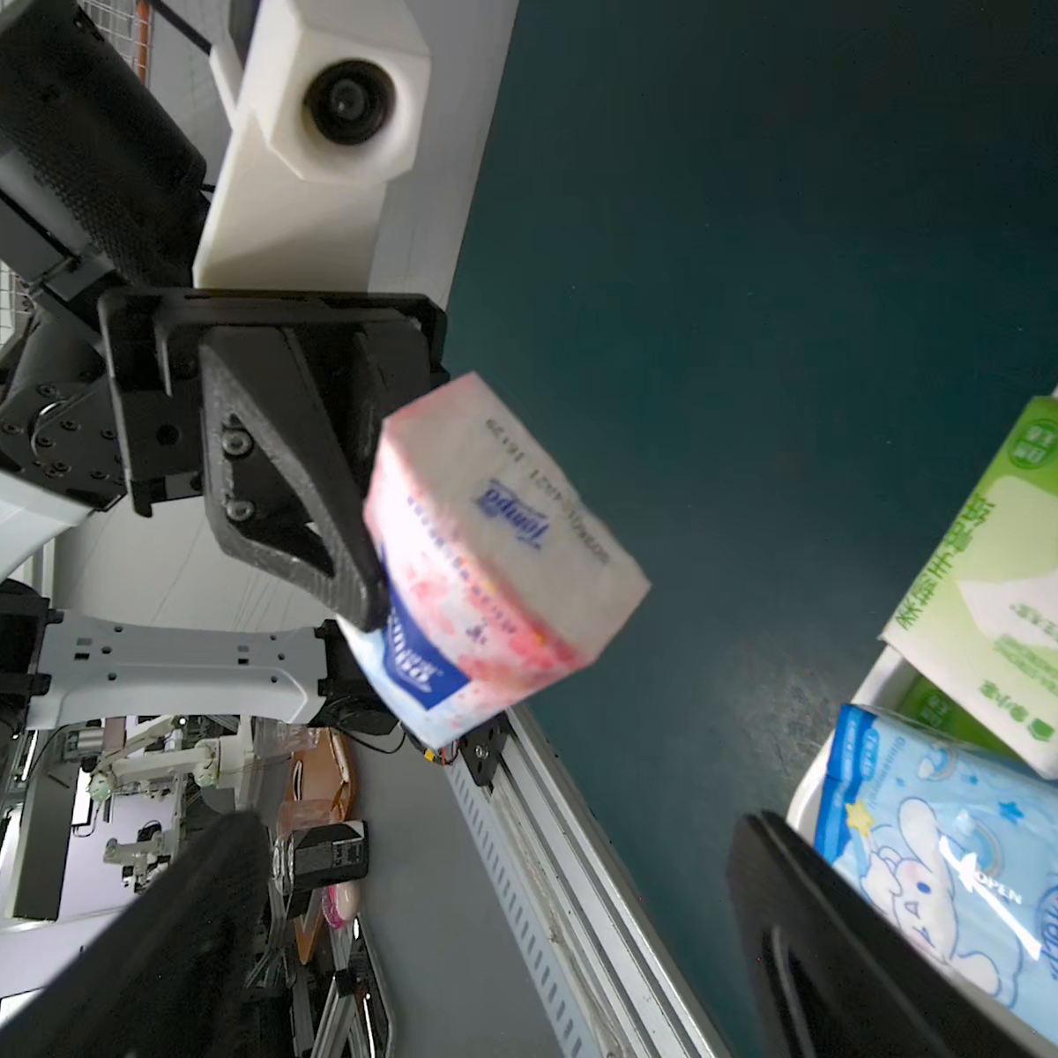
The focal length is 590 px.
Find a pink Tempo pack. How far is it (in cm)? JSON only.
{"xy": [468, 626], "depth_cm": 10.1}
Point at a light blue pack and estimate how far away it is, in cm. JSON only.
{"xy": [1021, 875], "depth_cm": 14.6}
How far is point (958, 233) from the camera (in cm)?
25.3
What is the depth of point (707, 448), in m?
0.354
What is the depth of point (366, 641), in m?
0.139
